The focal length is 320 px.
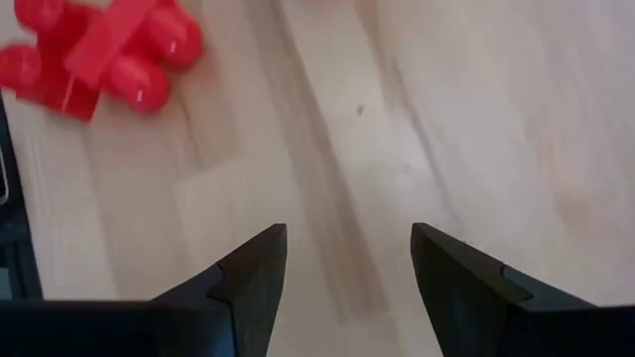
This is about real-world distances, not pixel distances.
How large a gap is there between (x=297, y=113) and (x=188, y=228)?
0.09 metres

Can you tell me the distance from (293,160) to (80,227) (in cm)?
13.1

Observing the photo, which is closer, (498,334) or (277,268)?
(498,334)

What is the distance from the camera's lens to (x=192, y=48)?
17.4 centimetres

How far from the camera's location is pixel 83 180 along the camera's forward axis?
0.19 metres

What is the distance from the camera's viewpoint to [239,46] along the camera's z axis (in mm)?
185

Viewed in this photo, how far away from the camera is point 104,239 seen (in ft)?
0.60

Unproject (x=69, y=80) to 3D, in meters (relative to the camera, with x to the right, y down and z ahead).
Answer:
(-0.136, -0.054, 0.172)

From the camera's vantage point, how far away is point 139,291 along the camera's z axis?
177mm

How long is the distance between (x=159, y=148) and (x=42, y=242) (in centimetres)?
9.0

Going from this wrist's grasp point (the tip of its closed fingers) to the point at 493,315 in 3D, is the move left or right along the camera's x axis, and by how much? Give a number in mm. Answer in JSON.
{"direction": "right", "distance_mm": 24}

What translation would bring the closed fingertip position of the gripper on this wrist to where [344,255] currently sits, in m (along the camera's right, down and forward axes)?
(0.002, 0.020, 0.057)

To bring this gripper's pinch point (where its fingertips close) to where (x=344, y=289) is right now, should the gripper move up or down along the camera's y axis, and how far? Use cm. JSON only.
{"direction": "down", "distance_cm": 3.7}

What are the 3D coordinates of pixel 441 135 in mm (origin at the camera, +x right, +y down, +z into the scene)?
(62, -23, 166)

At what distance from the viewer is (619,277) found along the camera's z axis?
0.491 feet

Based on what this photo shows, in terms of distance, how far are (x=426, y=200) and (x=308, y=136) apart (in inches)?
2.77

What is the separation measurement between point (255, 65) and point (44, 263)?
0.17 metres

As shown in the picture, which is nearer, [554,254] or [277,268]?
[277,268]

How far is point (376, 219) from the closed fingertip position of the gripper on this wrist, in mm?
59

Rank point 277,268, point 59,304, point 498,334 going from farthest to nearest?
point 277,268 → point 498,334 → point 59,304

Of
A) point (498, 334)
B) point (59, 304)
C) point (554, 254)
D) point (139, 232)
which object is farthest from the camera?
point (139, 232)

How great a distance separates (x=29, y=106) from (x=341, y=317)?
0.23 metres

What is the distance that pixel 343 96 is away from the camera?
0.17m

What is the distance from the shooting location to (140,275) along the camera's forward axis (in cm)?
17.8

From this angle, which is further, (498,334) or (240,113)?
(240,113)

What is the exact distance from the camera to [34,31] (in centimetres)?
16.2

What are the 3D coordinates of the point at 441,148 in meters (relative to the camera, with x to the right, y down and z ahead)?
(0.062, -0.017, 0.165)
